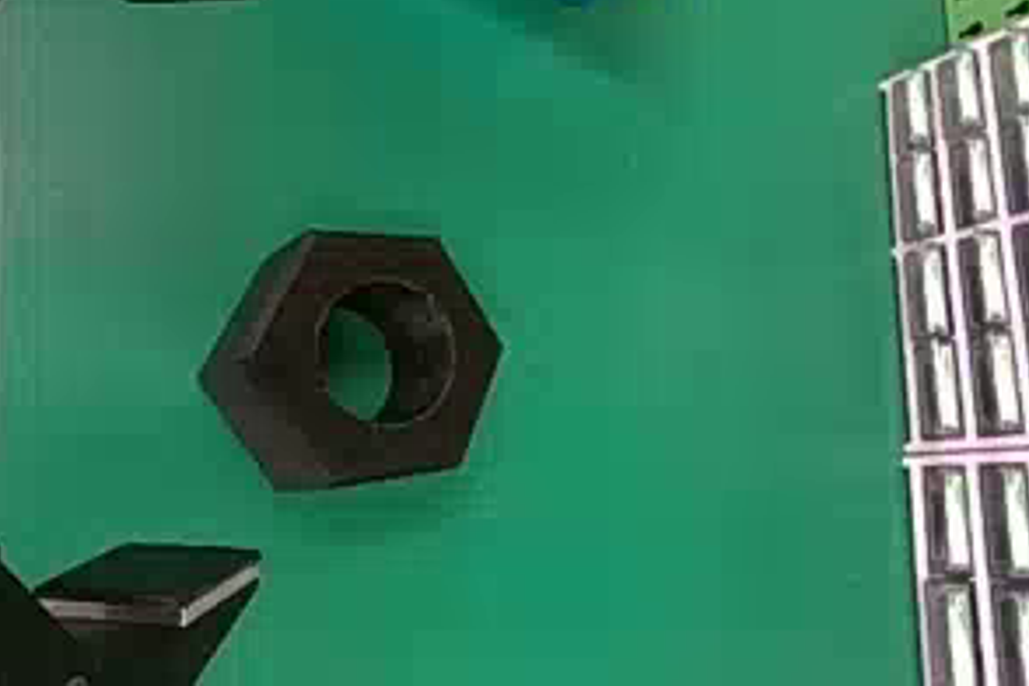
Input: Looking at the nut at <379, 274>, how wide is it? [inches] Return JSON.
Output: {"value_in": 3.8}
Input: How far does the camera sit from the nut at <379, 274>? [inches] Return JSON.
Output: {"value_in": 10.4}
